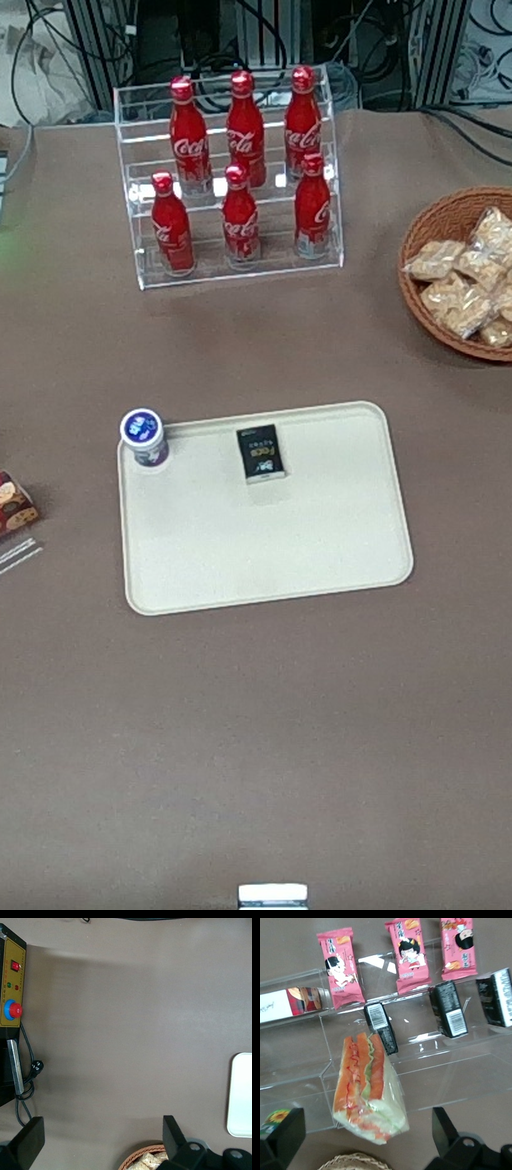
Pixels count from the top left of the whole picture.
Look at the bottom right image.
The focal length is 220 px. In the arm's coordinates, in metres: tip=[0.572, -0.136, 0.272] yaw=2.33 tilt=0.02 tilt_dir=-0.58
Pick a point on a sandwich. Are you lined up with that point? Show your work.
Sandwich: at (365, 1088)
Spot straight below the gripper: (373, 1093)
Offset right in the picture ~ -0.007 m
Offset up in the picture ~ 0.001 m
Picture right, in the arm's axes = (cos(yaw), sin(yaw)) = (cos(2.33), sin(2.33)) = (-0.688, 0.725)
Picture up, in the arm's axes = (-sin(yaw), cos(yaw)) = (-0.725, -0.688)
Move = offset right * picture right + offset up * picture up = -0.007 * (-0.688, 0.725) + 0.001 * (-0.725, -0.688) = (0.004, -0.006) m
Target = tip + move = (0.572, -0.136) + (0.004, -0.006) = (0.576, -0.142) m
Length of the move = sqrt(0.004**2 + (-0.006)**2) = 0.007 m
Lined up (within 0.02 m)? 0.007 < 0.02, so yes
